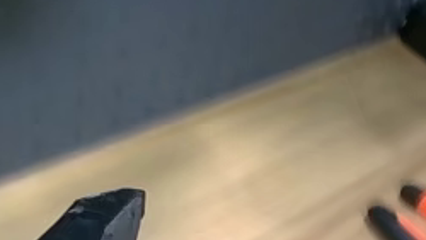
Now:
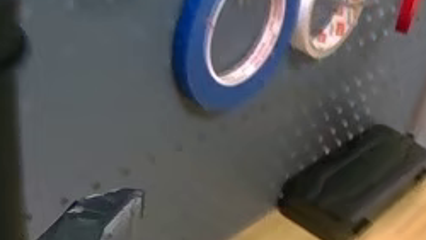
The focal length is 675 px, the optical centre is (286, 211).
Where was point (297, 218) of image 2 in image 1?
[417, 51]
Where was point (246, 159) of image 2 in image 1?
out of view
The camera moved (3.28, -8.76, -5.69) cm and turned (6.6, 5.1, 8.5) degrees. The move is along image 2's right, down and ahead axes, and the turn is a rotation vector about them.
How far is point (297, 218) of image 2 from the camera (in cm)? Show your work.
Match in image 1: (417, 51)
Lens distortion: small
Corrected for the turn = (417, 51) rotated by (-6.6, -5.1, -8.5) degrees = (335, 120)
Parallax in y = 120 - 218 = -98 px
Pixels from centre = 120 - 211 = -91 px
Depth = (focal length * move down - pixels from centre * move ahead) / parallax = (675 * (-8.76) - (-91) * (-5.69)) / (-98) = (-5913 - 517.79) / (-98) = -6430.79 / (-98) = 65.6 cm
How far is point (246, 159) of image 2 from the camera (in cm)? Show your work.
Match in image 1: out of view, so can't triangulate
Estimated depth ≈ 52.5 cm
